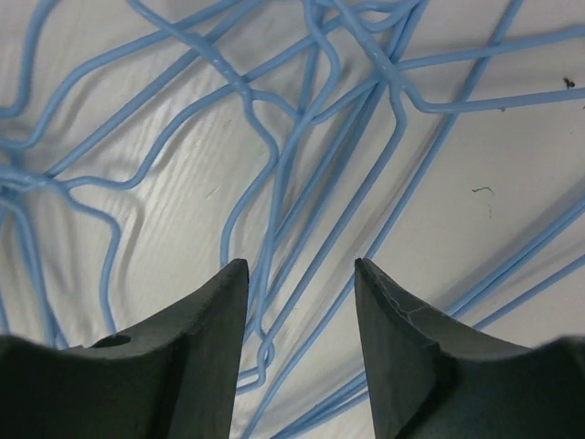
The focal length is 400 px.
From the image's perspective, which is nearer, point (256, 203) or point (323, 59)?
point (323, 59)

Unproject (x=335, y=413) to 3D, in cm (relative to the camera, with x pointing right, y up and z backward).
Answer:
(2.5, -11.5, -23.2)

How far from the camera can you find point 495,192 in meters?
0.187

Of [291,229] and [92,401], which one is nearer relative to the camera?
[92,401]

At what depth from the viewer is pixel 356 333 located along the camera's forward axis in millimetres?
214

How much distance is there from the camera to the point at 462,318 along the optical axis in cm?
21.0

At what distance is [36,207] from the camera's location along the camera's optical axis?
0.642 ft

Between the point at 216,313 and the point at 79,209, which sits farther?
the point at 79,209

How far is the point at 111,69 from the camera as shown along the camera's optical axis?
17.5 cm

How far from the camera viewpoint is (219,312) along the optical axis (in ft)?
0.322

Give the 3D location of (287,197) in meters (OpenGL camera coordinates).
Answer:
(-0.002, 0.011, -0.191)

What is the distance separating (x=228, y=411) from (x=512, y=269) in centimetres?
16.1

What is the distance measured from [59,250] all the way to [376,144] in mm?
166

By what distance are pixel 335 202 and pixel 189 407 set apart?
0.428 ft

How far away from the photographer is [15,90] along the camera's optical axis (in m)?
0.178

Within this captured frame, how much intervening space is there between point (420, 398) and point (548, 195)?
16.5cm

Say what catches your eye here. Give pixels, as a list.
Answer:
- hangers (395, 92)

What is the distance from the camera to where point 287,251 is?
200 millimetres
